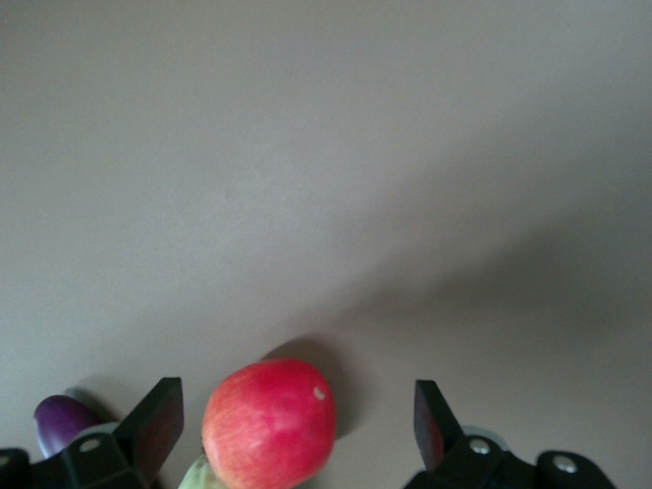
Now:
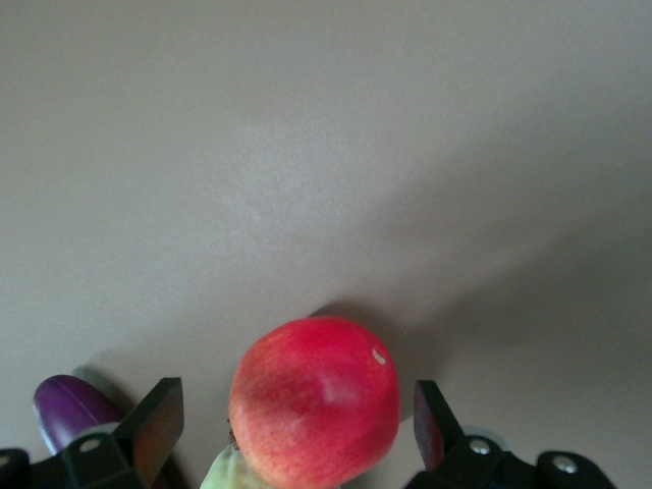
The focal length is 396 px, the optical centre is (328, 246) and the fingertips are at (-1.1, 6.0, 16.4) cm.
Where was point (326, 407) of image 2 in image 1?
[275, 434]
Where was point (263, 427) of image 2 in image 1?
[228, 448]
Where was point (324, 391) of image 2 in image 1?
[274, 423]
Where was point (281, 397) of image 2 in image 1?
[242, 427]
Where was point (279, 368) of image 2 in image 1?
[241, 404]
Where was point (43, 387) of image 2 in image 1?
[41, 406]
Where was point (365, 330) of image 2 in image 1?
[310, 371]
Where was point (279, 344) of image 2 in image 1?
[242, 385]
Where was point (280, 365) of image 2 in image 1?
[242, 402]
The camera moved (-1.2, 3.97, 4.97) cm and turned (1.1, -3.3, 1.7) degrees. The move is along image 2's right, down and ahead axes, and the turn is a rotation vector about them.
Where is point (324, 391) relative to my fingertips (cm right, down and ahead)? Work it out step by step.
In image 1: (274, 423)
Lens distortion: small
Without the rotation = (274, 423) rotated by (-1.1, 3.3, -1.7) degrees = (302, 432)
Disparity in y = 432 - 391 = 41 px
Pixels from centre = 432 - 246 = 186 px
Depth = (focal length * move down - pixels from centre * move ahead) / disparity = (396 * 3.97 - 186 * 4.97) / 41 = (1572.12 - 924.42) / 41 = 647.7 / 41 = 15.8 cm
Right of the camera = (x - centre x) * depth / focal length = (324 - 328) * 15.8 / 396 = -0.2 cm
Down from the camera = (y - centre y) * depth / focal length = (391 - 246) * 15.8 / 396 = 5.8 cm
Offset = (right, down, depth) - fingertips = (-0.2, 5.8, 15.8) - (-1.1, 6.0, 16.4) = (0.9, -0.2, -0.6) cm
Would the fingertips close on that exact spot? yes
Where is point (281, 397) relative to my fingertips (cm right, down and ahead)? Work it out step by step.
In image 1: (242, 427)
Lens distortion: small
Without the rotation = (242, 427) rotated by (-1.1, 3.3, -1.7) degrees = (270, 436)
Disparity in y = 436 - 397 = 39 px
Pixels from centre = 436 - 246 = 190 px
Depth = (focal length * move down - pixels from centre * move ahead) / disparity = (396 * 3.97 - 190 * 4.97) / 39 = (1572.12 - 944.3) / 39 = 627.82 / 39 = 16.1 cm
Right of the camera = (x - centre x) * depth / focal length = (281 - 328) * 16.1 / 396 = -1.9 cm
Down from the camera = (y - centre y) * depth / focal length = (397 - 246) * 16.1 / 396 = 6.1 cm
Offset = (right, down, depth) - fingertips = (-1.9, 6.1, 16.1) - (-1.1, 6.0, 16.4) = (-0.8, 0.1, -0.3) cm
Would the fingertips close on that exact spot? yes
